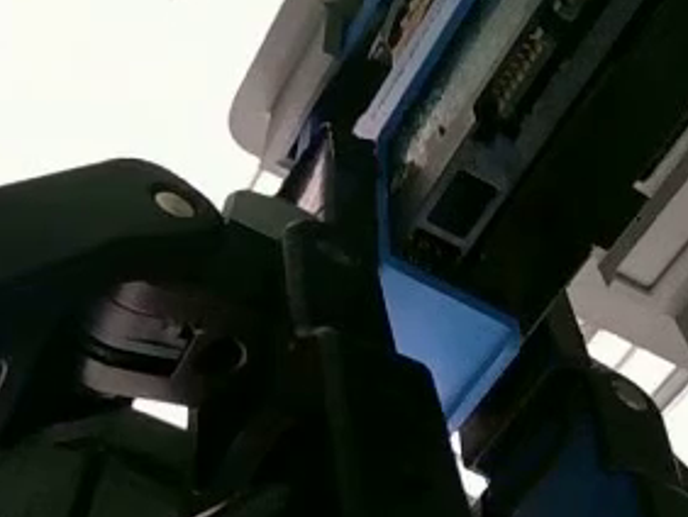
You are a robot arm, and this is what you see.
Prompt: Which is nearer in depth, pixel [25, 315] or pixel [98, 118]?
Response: pixel [25, 315]

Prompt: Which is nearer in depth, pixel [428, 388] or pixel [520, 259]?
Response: pixel [428, 388]

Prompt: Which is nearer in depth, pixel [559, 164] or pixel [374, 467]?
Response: pixel [374, 467]

